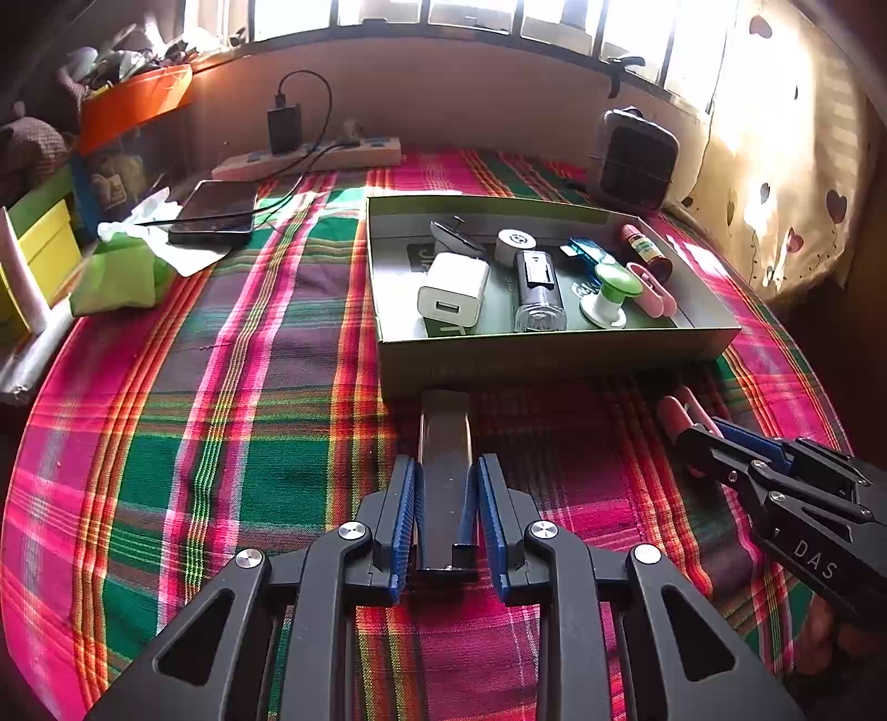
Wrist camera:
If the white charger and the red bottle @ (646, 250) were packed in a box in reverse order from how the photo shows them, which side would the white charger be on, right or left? right
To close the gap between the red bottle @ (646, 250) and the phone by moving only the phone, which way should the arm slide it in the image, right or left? right
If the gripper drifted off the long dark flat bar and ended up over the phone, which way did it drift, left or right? left
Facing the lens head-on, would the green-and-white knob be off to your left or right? left
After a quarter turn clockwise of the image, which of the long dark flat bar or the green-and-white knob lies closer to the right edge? the green-and-white knob
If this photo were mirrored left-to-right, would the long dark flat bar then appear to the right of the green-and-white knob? yes
